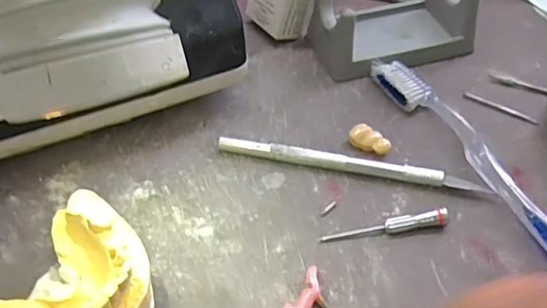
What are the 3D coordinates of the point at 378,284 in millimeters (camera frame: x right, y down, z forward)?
(46, 57, 234)

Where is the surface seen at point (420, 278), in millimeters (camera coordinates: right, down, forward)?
(64, 54, 235)

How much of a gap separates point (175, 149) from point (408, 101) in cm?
13.2

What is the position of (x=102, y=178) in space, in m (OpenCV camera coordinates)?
(-0.087, 0.012, 0.274)

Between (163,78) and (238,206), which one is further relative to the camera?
(238,206)

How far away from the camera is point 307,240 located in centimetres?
24.9

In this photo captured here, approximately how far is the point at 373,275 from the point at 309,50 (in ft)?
0.540

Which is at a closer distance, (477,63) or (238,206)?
(238,206)

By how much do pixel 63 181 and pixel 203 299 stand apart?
3.95 inches

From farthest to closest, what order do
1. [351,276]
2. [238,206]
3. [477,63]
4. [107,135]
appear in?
[477,63] > [107,135] > [238,206] > [351,276]

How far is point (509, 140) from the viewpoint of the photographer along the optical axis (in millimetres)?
295

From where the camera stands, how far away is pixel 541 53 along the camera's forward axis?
347mm

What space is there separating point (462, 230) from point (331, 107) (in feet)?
0.334

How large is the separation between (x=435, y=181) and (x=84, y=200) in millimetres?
164

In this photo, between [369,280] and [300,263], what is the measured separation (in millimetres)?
31

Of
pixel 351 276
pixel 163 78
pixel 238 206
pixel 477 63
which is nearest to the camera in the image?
pixel 163 78

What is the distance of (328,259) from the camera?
24.2 centimetres

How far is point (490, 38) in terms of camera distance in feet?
1.170

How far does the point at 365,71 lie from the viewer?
32.6 cm

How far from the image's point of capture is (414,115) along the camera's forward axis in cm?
30.7

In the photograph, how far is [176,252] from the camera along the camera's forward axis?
24.4 cm

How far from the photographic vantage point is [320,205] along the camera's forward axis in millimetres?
262

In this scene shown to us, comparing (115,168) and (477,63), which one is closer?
(115,168)
